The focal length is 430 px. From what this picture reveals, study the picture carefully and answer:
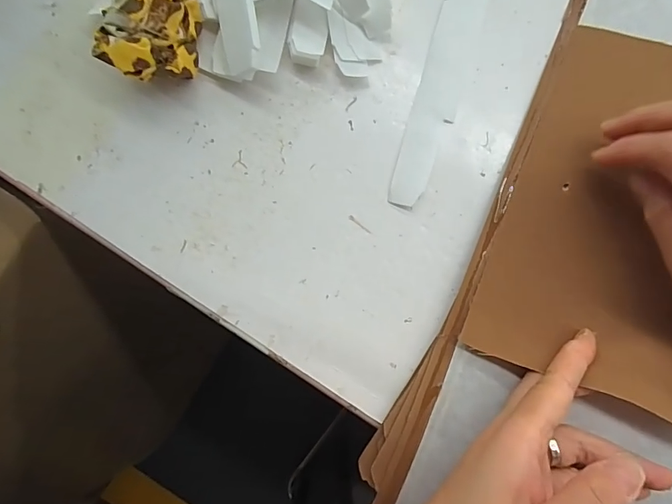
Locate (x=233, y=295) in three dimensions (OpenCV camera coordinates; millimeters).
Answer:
(-57, 24, 253)

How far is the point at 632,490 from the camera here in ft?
0.544

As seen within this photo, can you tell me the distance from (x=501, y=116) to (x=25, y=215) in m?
0.302

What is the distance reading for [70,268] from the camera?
0.355m

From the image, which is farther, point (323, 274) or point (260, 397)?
point (260, 397)

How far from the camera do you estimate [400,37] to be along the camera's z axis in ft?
0.843

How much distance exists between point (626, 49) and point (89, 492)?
880 millimetres

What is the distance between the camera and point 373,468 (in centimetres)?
23.2

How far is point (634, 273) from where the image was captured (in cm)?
21.7

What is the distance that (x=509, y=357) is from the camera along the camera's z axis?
0.220 meters

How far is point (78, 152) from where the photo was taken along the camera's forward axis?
0.265 m

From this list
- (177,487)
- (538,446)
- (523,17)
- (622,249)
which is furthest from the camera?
(177,487)

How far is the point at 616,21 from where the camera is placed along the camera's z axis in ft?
0.791

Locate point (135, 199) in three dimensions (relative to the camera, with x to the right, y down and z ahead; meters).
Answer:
(-0.114, -0.031, 0.260)

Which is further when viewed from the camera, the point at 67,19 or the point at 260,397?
the point at 260,397

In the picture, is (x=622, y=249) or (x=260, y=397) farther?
(x=260, y=397)

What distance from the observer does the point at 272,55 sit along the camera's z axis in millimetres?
248

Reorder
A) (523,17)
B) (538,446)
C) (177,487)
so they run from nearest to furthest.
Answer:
1. (538,446)
2. (523,17)
3. (177,487)

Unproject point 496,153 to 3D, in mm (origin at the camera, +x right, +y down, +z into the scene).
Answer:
(97, -59, 248)

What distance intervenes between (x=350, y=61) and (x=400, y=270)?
12.7cm

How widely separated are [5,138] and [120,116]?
6.5 centimetres

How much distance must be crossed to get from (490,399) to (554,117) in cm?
16.6

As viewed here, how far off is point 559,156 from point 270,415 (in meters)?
0.777
